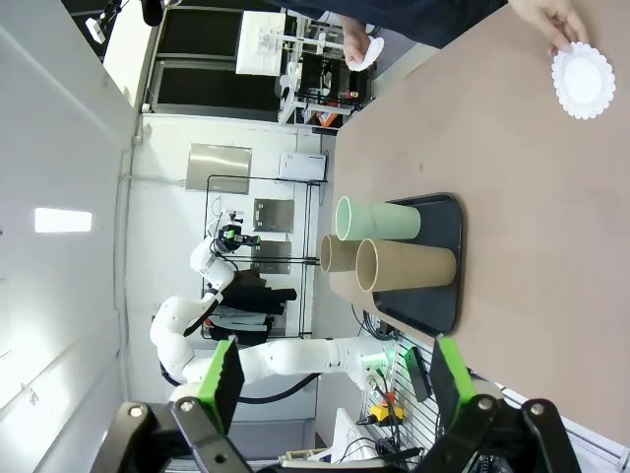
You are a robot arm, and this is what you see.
Prompt: Tell me if the cups at <394, 246> is farther away than the coaster at <583, 81>.
A. Yes
B. No
Response: A.

Prompt: Which lies at the greater depth: point <547, 25> or point <87, 258>?
A. point <87, 258>
B. point <547, 25>
Response: A.

Prompt: Judging by depth only, is point <272, 118> nearer to the viewer than point <556, 101>?
A. Yes
B. No
Response: B.

Prompt: Who is nearer to the camera, point <186, 36> or point <319, 85>?
A. point <186, 36>
B. point <319, 85>
Response: B.

Prompt: At what distance from the camera does point <117, 161> appear?
A. 373 cm
B. 701 cm
Response: A.

Prompt: The coaster at <583, 81> and point <186, 36>: distance?
A. 1180 cm
B. 791 cm
C. 1760 cm
D. 530 cm
Response: D.

Prompt: Please determine how far apart point <547, 25> and the cups at <394, 246> are.
A. 24 cm
B. 40 cm
Response: B.

